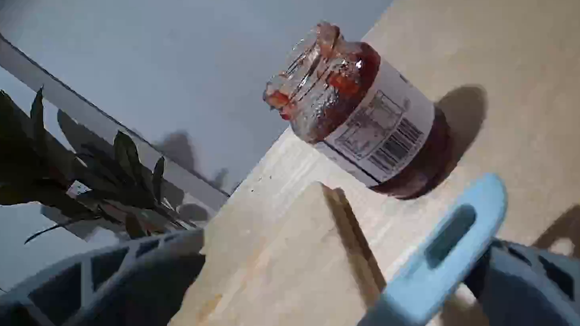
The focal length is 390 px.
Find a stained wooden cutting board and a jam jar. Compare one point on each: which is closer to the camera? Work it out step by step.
Stained wooden cutting board: at (281, 291), depth ≈ 21.2 cm
Jam jar: at (337, 93), depth ≈ 17.2 cm
Comparison: 17.2 < 21.2
Closer: jam jar
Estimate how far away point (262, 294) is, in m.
0.227
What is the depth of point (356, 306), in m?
0.158
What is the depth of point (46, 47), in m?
1.566
